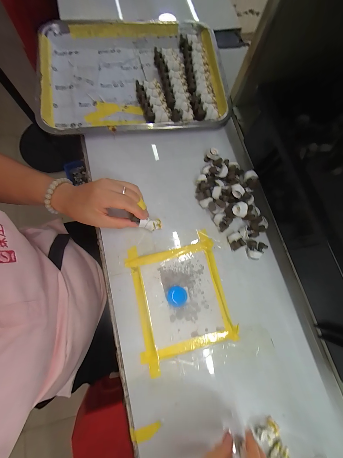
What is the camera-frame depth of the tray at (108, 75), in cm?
35.2
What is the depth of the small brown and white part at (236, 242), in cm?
29.7
